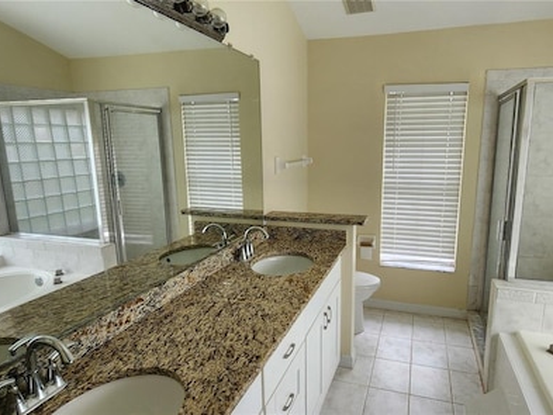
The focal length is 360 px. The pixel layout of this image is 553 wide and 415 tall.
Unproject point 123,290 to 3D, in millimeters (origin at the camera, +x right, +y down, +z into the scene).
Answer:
(-539, 296, 1333)

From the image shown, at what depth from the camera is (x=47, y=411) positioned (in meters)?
0.91

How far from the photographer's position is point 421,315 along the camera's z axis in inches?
122

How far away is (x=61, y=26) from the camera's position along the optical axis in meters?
1.09

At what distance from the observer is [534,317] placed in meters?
1.99

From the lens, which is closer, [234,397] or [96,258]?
[234,397]

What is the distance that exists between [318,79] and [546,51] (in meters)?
1.71

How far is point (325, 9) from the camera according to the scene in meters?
2.63

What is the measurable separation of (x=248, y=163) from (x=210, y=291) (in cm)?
90

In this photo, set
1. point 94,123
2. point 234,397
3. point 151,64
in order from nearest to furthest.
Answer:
1. point 234,397
2. point 94,123
3. point 151,64

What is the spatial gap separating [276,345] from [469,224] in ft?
7.64

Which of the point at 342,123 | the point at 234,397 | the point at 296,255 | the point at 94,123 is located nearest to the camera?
the point at 234,397

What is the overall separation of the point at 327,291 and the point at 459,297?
5.70 ft

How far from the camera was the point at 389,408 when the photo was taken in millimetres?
2062

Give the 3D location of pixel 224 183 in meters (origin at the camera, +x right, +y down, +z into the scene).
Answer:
(-0.28, -0.13, 2.06)

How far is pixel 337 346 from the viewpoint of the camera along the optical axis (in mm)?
2237

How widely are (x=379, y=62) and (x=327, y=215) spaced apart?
1.43 meters

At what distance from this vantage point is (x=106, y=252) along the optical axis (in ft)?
4.18

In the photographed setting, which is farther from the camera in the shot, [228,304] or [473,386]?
[473,386]

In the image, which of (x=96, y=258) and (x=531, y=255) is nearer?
(x=96, y=258)

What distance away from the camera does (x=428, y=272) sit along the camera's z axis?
305 centimetres

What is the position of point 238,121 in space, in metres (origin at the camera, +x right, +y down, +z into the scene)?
(-0.21, -0.50, 2.11)

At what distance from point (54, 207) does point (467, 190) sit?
2789mm
